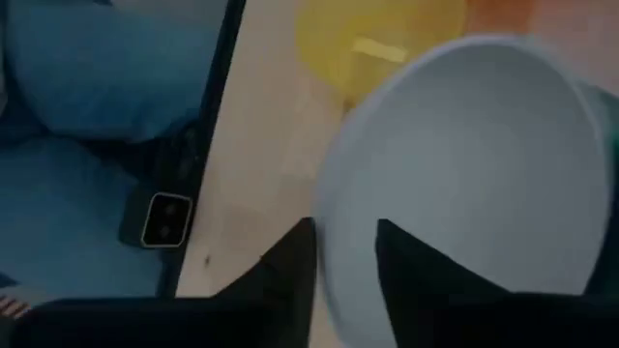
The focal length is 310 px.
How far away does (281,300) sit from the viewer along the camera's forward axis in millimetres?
54

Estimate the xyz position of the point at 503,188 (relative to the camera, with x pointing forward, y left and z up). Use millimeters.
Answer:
(145, -90, -6)

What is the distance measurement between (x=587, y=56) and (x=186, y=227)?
0.334 m

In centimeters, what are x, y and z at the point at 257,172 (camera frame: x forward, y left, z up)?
(27.5, 4.6, 0.2)

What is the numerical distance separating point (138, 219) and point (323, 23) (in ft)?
0.738

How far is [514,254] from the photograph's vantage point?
0.147 metres

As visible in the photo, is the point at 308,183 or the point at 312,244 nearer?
the point at 312,244

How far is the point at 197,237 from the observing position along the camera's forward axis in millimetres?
279

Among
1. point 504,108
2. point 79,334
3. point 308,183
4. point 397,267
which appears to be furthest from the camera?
point 308,183

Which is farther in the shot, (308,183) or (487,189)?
(308,183)

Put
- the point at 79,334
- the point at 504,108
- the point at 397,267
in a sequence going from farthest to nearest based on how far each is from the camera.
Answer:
1. the point at 504,108
2. the point at 397,267
3. the point at 79,334

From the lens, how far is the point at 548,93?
0.134m

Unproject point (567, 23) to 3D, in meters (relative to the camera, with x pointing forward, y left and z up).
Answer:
(0.228, -0.188, 0.111)

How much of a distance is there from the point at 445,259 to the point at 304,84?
0.232 metres

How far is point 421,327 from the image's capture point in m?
0.067

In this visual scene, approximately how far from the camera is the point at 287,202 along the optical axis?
263 millimetres

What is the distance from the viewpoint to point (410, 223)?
5.51 inches

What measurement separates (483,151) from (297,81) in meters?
0.179

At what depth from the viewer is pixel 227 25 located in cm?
30.9

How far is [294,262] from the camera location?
0.070 m

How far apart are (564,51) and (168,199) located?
1.044ft

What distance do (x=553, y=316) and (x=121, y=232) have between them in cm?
26.7
